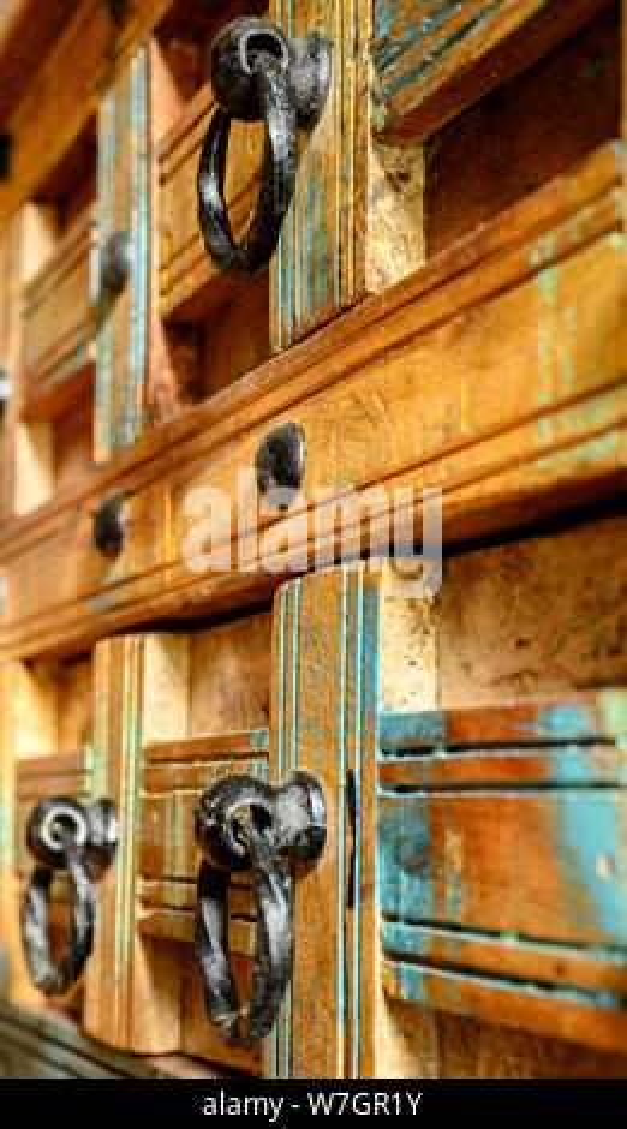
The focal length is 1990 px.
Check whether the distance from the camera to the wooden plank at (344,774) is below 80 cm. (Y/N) Y
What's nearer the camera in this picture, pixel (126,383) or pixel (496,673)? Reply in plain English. Pretty sure it's pixel (496,673).
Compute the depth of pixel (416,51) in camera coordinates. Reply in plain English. That's 54.7 cm.
